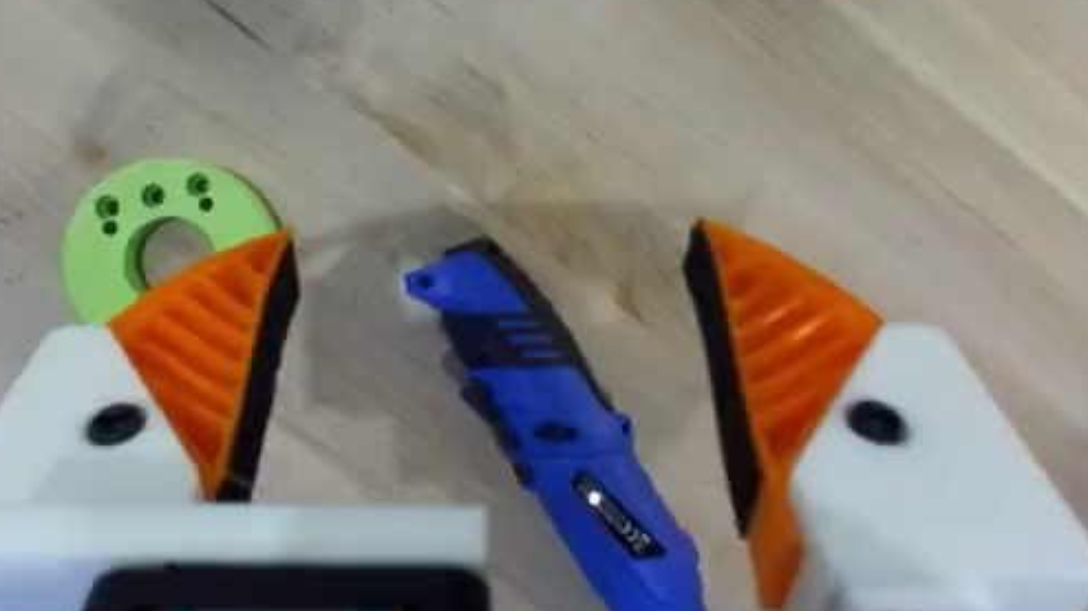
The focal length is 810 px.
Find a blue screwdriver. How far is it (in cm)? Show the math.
Location: (544, 404)
Edges: (517, 474), (614, 409)
Size in the image = sqrt((614 - 517)^2 + (474 - 409)^2) = 117 px
Physical size ≈ 5.1 cm
Depth = focal length * physical size / size in the image = 810 * 5.1 / 117 = 35.3 cm
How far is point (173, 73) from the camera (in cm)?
36.5
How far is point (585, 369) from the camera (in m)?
0.35
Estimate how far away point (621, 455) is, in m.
0.34
